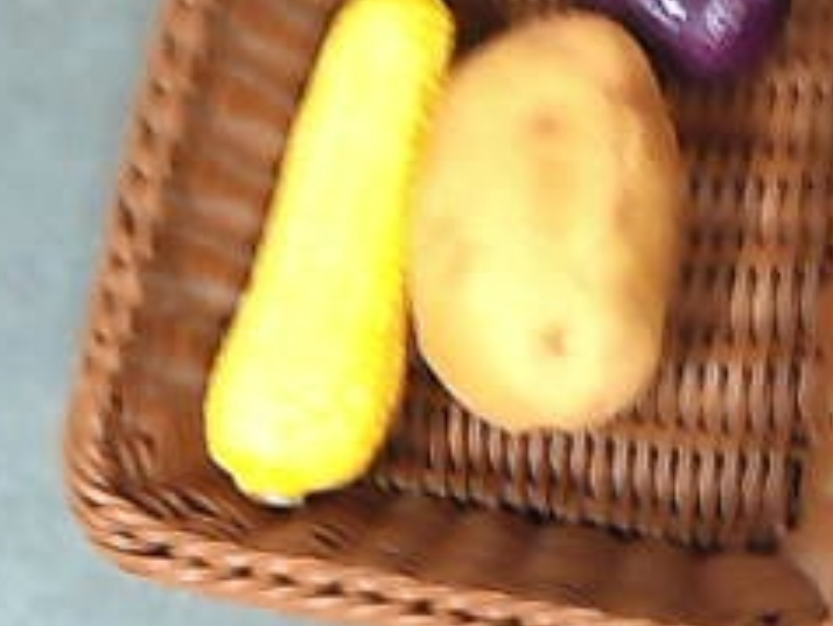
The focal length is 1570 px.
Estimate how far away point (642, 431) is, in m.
0.378
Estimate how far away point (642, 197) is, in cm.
33.6
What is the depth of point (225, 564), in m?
0.357
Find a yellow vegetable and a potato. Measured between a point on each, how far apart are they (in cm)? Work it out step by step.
Yellow vegetable: at (306, 386), depth ~ 35.8 cm
Potato: at (547, 215), depth ~ 33.2 cm
Offset across the image ~ 6.1 cm
Depth offset = 35.8 - 33.2 = 2.6 cm
Distance = sqrt(offset across the image**2 + depth offset**2) = sqrt(6.1**2 + 2.6**2) = 6.6 cm
